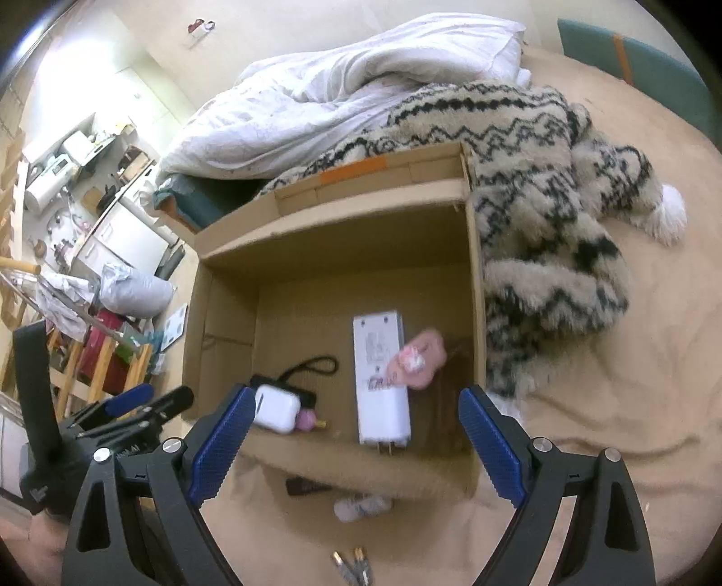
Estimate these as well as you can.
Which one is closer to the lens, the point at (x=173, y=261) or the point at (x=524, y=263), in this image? point at (x=524, y=263)
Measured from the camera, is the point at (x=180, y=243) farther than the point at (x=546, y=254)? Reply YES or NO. YES
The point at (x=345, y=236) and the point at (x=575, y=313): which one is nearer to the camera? point at (x=575, y=313)
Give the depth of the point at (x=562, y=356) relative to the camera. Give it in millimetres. 196
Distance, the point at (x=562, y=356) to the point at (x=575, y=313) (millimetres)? 55
